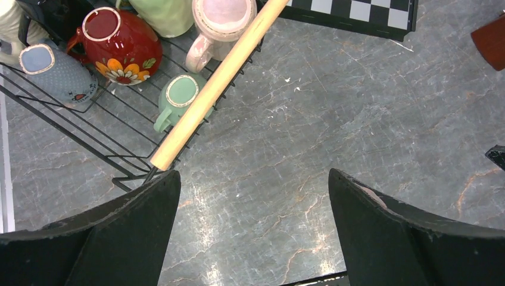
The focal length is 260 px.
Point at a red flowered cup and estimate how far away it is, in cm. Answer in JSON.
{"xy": [119, 44], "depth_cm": 36.2}
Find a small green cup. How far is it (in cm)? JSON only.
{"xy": [178, 95], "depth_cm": 37.1}
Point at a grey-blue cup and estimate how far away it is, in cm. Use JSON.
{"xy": [57, 71], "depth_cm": 35.1}
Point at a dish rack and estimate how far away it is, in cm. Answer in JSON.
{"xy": [128, 128], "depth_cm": 45.0}
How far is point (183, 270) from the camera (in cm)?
42.5
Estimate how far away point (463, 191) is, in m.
0.465
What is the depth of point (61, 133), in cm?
44.3
